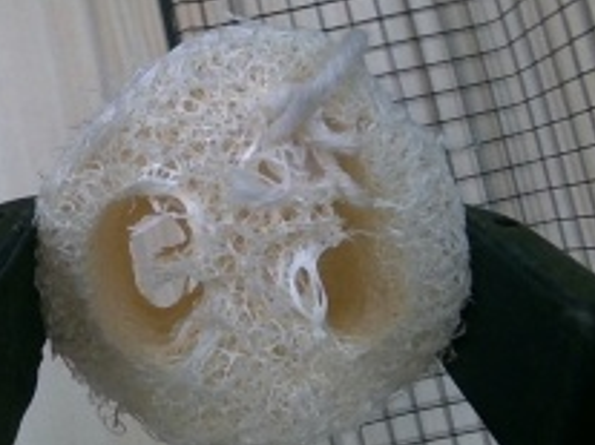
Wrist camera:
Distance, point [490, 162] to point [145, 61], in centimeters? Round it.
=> 16
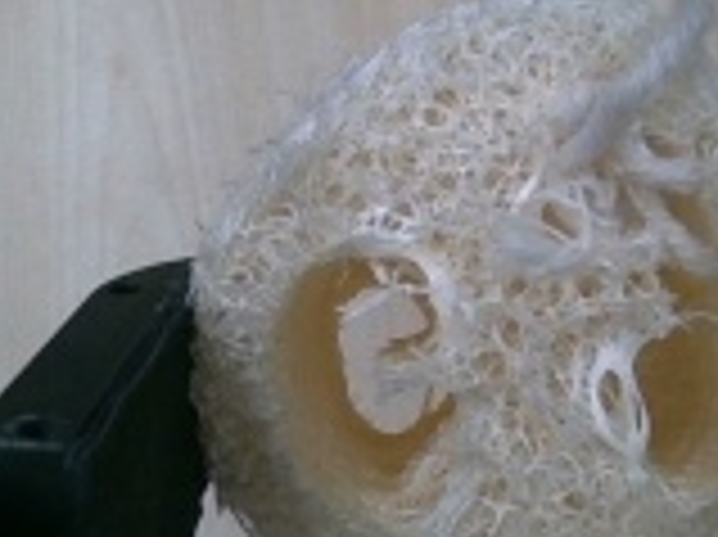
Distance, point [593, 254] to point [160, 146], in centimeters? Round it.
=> 19
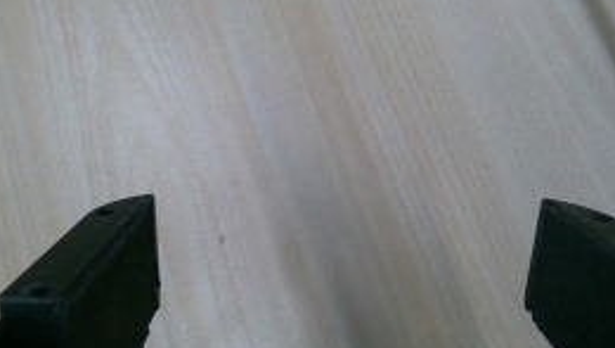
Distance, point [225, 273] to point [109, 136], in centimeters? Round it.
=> 6
